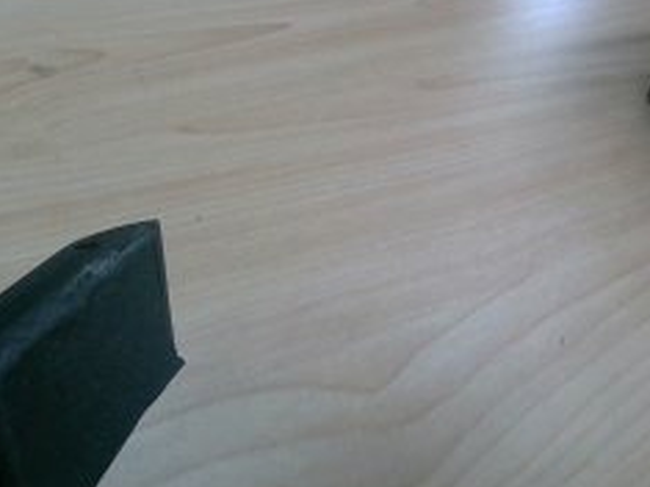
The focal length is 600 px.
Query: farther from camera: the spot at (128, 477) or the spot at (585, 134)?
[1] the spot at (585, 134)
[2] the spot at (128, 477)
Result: [1]
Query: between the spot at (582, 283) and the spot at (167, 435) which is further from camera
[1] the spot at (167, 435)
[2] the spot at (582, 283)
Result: [2]
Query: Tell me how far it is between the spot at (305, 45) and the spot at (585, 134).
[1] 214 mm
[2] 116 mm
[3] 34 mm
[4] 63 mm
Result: [2]
